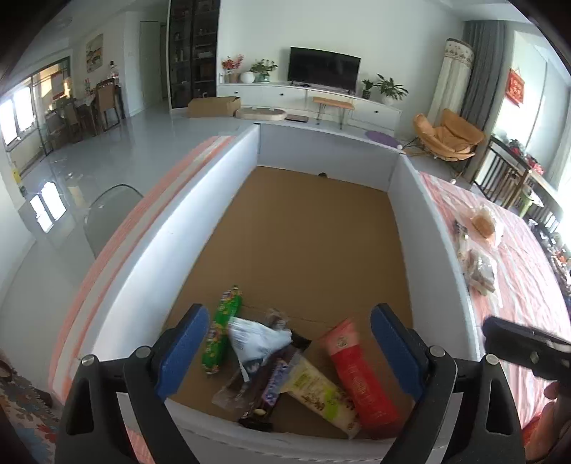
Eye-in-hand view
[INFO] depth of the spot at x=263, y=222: 13in
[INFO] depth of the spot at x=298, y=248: 12in
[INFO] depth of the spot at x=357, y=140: 15in
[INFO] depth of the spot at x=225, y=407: 6in
